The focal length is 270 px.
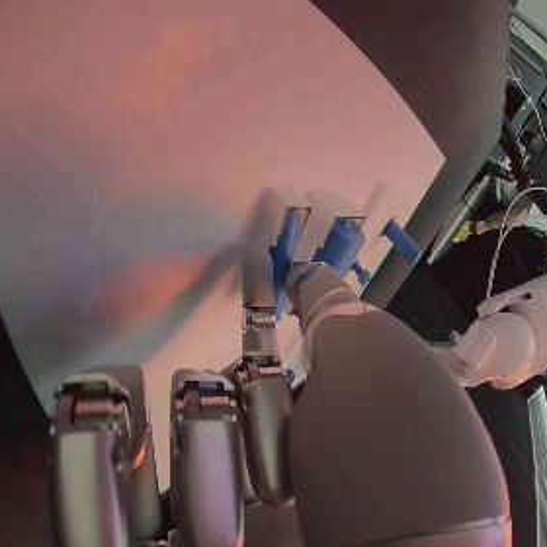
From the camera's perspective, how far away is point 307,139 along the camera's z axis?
4.70 inches

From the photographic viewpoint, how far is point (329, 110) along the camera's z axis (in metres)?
0.116

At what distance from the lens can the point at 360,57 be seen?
107mm

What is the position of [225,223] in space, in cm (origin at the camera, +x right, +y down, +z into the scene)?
(-2.1, -1.8, 11.7)

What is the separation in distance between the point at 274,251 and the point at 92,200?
0.265 feet

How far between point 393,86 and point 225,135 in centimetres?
10.7

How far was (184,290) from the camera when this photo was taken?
121 mm

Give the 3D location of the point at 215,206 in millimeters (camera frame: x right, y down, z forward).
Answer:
(-24, -22, 108)

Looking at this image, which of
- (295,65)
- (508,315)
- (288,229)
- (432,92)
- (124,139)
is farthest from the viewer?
(508,315)

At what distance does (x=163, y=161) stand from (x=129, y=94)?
0.021 m

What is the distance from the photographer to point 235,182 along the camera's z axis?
108 mm

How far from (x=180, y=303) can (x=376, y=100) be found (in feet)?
0.441

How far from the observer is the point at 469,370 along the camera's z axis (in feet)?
0.889

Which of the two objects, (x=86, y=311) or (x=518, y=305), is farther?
(x=518, y=305)

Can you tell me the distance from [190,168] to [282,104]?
41 mm

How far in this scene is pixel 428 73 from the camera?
149 millimetres

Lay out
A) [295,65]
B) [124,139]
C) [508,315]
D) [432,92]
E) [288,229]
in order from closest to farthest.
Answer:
[124,139], [295,65], [288,229], [432,92], [508,315]

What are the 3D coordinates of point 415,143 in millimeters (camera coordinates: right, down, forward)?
(114, -92, 195)

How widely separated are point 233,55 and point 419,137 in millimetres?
182

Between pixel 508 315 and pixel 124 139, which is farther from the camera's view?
pixel 508 315

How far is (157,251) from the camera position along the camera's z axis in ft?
0.325

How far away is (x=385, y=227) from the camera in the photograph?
24.3 centimetres

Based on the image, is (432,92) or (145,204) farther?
(432,92)
